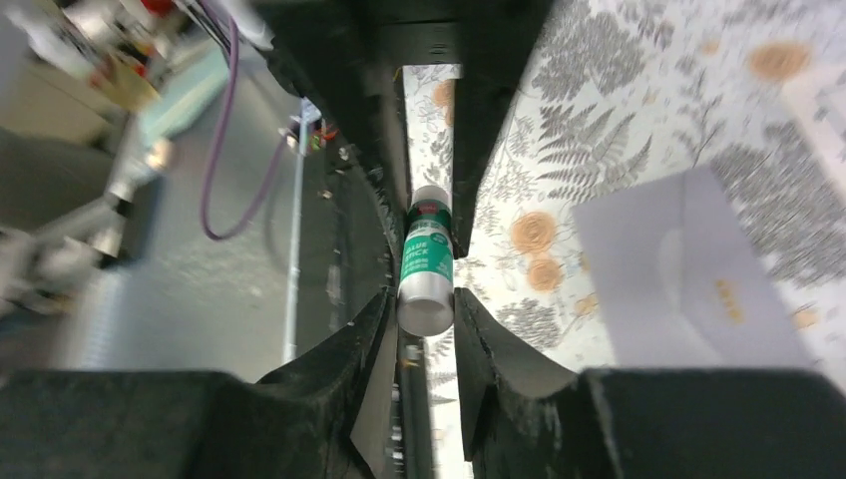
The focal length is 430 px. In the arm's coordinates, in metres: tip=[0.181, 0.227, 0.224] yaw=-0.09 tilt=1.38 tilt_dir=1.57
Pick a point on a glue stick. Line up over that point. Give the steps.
Glue stick: at (424, 311)
Where the gripper would land: (424, 297)
Error right in the image: about 0.003 m
Error up in the image: about -0.007 m
Image right, in the arm's axes = (cos(yaw), sin(yaw)) = (cos(-0.09), sin(-0.09)) = (0.996, -0.090)
Image up, in the arm's axes = (-sin(yaw), cos(yaw)) = (0.090, 0.996)
Move = error right * image right + error up * image up = 0.003 * (0.996, -0.090) + (-0.007) * (0.090, 0.996) = (0.002, -0.007) m
New position = tip + move = (0.181, 0.227) + (0.002, -0.007) = (0.183, 0.220) m
Length of the move = sqrt(0.002^2 + (-0.007)^2) = 0.007 m
Lined up already (within 0.02 m)? 0.007 < 0.02, so yes
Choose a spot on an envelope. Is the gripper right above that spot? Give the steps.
Envelope: at (691, 308)
Where the gripper would land: (424, 297)
Error right in the image: about 0.107 m
Error up in the image: about 0.047 m (as if seen from straight overhead; perspective puts the point's pixel below the landing spot)
Image right, in the arm's axes = (cos(yaw), sin(yaw)) = (cos(-0.09), sin(-0.09)) = (0.996, -0.090)
Image up, in the arm's axes = (-sin(yaw), cos(yaw)) = (0.090, 0.996)
Move = error right * image right + error up * image up = 0.107 * (0.996, -0.090) + 0.047 * (0.090, 0.996) = (0.111, 0.037) m
New position = tip + move = (0.181, 0.227) + (0.111, 0.037) = (0.292, 0.264) m
Length of the move = sqrt(0.111^2 + 0.037^2) = 0.117 m
Lined up (within 0.02 m)? 0.117 >= 0.02, so no
